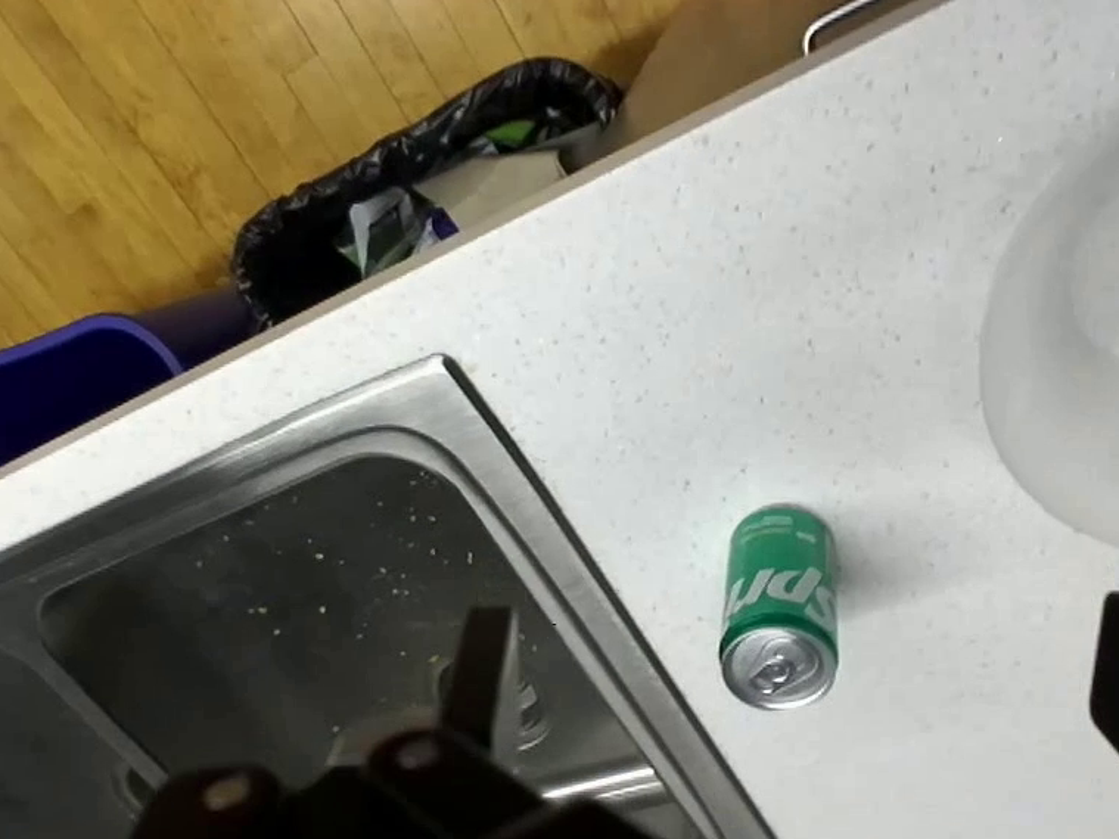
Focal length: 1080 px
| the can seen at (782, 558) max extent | 4 inches |
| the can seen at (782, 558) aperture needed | 2 inches |
